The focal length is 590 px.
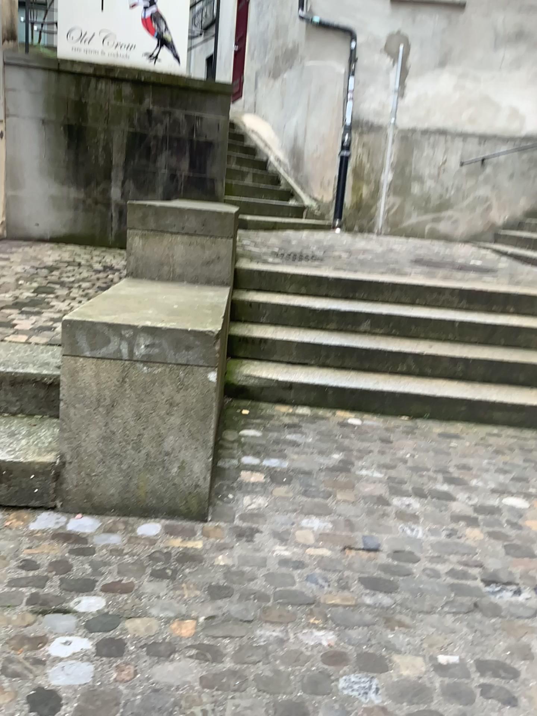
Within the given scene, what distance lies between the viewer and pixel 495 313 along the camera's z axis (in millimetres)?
3812

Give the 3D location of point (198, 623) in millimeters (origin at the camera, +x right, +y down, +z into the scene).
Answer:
(-176, 698, 1518)

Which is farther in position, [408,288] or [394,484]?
[408,288]

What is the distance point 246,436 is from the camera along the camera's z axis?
8.82 feet

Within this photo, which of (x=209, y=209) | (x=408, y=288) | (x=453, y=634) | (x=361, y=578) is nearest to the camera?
(x=453, y=634)

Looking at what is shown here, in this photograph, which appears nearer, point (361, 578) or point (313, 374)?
point (361, 578)

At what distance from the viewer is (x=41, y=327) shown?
2760 mm

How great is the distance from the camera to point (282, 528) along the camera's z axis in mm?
1985

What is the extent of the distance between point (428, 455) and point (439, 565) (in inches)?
32.5

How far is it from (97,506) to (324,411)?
4.58 feet

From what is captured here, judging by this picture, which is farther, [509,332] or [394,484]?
[509,332]

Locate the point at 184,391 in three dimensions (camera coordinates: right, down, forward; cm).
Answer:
(-27, 13, 191)

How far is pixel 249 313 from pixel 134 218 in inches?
42.6

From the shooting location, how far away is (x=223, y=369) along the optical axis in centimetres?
330

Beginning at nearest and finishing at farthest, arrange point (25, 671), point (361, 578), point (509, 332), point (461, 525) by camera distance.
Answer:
1. point (25, 671)
2. point (361, 578)
3. point (461, 525)
4. point (509, 332)

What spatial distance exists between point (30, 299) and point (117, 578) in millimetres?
2011

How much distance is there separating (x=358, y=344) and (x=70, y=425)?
78.1 inches

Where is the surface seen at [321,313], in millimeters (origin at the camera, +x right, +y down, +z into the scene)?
(336, -229, 3691)

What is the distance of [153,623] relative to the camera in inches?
59.2

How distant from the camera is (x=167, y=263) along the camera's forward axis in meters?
2.76

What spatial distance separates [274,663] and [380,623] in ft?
1.07

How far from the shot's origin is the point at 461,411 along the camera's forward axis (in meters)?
3.17

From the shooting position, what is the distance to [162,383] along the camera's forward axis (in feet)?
6.24
